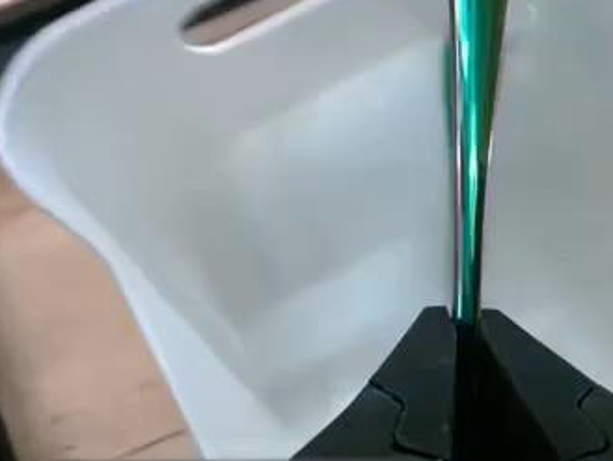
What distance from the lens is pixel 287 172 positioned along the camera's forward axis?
7.63 inches

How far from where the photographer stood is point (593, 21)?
0.189m

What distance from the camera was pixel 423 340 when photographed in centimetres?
8.8

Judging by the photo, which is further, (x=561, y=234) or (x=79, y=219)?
(x=561, y=234)

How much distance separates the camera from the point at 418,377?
0.244ft

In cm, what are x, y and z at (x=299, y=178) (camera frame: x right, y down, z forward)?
(-0.1, -1.6, 19.2)

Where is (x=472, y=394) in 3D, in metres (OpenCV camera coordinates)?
(0.025, 0.025, 0.088)

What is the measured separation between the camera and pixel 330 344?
0.614 feet

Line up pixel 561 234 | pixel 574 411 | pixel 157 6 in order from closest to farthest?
pixel 574 411
pixel 157 6
pixel 561 234

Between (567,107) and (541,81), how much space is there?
0.012 meters

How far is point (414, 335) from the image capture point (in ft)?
0.298

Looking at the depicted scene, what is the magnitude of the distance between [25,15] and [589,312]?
20.1 cm

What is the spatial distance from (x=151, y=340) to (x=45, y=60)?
0.202 feet

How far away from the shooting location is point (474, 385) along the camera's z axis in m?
0.088

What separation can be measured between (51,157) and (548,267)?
0.462 ft

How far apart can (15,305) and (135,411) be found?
0.173 feet

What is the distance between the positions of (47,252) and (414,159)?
0.406 feet

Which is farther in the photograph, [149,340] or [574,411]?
[149,340]

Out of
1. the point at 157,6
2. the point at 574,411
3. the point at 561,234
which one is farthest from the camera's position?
the point at 561,234

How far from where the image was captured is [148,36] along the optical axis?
0.442 ft

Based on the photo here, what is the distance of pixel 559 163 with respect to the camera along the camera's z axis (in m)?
0.188

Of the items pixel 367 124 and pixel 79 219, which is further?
pixel 367 124

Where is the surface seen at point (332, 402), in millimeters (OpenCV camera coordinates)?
(9, 52, 186)
